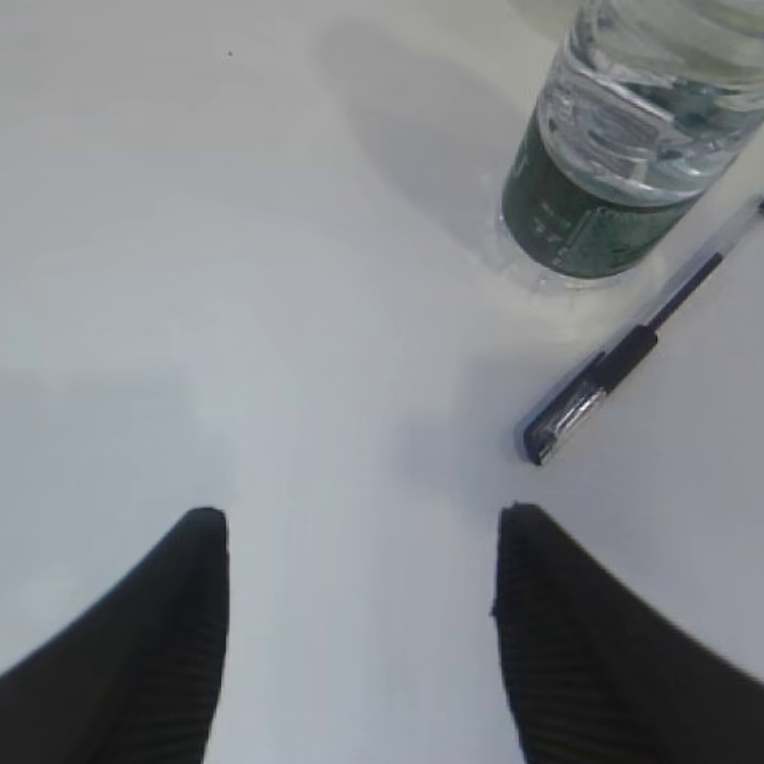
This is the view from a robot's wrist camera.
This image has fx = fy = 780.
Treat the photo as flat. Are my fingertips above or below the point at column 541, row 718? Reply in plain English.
In the photo, the fingertips are above the point at column 541, row 718.
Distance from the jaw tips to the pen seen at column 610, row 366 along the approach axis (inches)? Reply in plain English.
Along where the gripper points, the separation between its tips and the pen seen at column 610, row 366 is 6.9 inches.
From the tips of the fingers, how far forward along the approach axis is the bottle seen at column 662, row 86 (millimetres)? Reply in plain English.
Looking down the gripper's axis, the fingertips are behind the bottle seen at column 662, row 86 by 117 millimetres.
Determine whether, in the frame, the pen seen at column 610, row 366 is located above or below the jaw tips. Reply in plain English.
In the frame, the pen seen at column 610, row 366 is above the jaw tips.
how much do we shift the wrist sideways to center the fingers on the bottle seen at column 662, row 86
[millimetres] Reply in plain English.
The horizontal offset in the image from the tool tip to the bottle seen at column 662, row 86 is 79 millimetres right.
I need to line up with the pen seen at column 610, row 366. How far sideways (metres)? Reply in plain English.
To line the gripper up with the pen seen at column 610, row 366, it needs to move 0.096 metres right.
